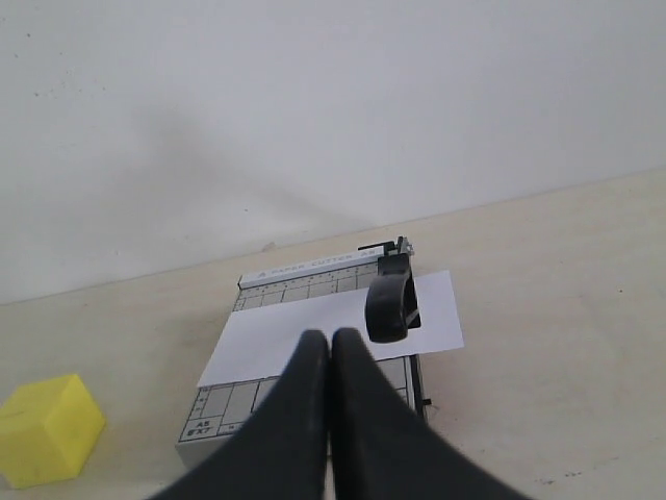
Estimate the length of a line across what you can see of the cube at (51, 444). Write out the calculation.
True size ≈ 8.3 cm
Endpoints: (39, 382), (59, 480)
Size in the image = √((59 − 39)² + (480 − 382)²) = 100 px
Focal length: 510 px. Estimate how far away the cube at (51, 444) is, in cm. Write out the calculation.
Distance = focal length × true size / size in the image = 510 × 8.3 / 100 = 42.3 cm
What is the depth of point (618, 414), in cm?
34.1
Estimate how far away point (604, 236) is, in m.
0.525
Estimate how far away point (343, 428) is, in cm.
8.5
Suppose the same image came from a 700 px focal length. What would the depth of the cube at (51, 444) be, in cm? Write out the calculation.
Distance = focal length × true size / size in the image = 700 × 8.3 / 100 = 58.1 cm
